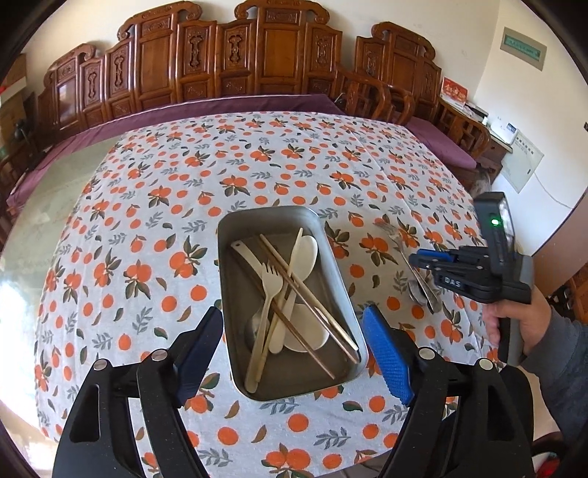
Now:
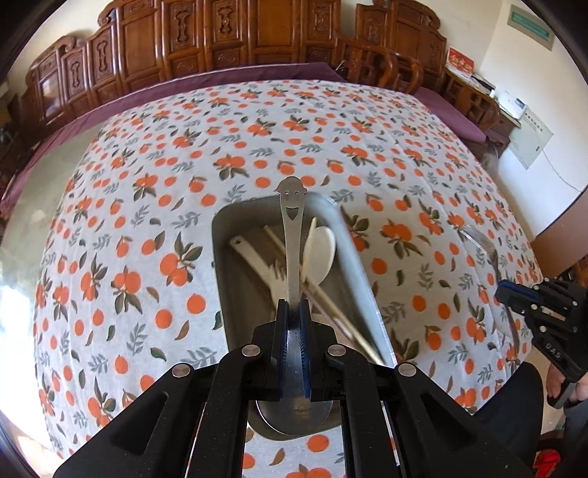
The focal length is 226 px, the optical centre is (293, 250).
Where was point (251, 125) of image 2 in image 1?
[254, 151]
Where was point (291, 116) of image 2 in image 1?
[289, 145]
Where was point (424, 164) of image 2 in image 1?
[406, 187]
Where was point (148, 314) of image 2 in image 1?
[155, 299]
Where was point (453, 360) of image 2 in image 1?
hidden
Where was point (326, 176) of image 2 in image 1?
[315, 197]
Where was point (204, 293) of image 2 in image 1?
[206, 285]
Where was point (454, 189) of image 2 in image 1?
[434, 209]
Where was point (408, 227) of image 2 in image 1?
[385, 240]
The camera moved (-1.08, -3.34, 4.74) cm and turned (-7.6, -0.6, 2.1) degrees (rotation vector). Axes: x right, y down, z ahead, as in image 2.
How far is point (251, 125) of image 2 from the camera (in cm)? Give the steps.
Match in image 1: (254, 151)
Lens distortion: too large to triangulate
Depth ≈ 36.6 cm
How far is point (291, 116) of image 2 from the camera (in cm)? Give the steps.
Match in image 1: (289, 145)
Lens distortion: too large to triangulate
Depth ≈ 39.1 cm
